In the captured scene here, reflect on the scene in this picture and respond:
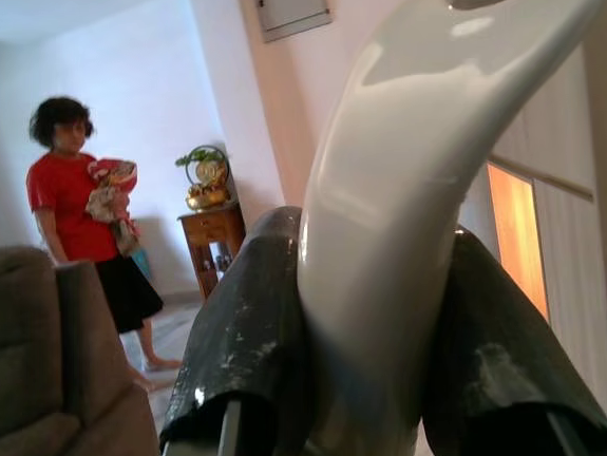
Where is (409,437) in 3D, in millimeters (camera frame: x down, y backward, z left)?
(33, -67, -16)

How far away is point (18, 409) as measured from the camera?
36.30 inches

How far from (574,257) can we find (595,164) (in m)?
0.223

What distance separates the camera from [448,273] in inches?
2.53

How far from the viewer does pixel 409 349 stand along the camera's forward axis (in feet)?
0.204

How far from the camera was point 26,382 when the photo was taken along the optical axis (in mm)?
933

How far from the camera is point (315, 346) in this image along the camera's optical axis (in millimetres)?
63

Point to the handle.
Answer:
(398, 186)

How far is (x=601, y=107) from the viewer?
2.746 ft

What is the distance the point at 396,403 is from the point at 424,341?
0.010m

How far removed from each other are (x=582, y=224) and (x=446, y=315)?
3.356ft

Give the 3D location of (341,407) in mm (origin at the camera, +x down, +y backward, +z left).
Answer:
(27, -65, -6)

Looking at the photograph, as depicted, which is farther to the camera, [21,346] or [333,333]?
[21,346]

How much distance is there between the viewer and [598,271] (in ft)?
2.882

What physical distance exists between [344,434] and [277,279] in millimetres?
26

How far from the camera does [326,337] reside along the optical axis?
0.200 feet

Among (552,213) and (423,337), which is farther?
(552,213)

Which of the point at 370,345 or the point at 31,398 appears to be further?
the point at 31,398
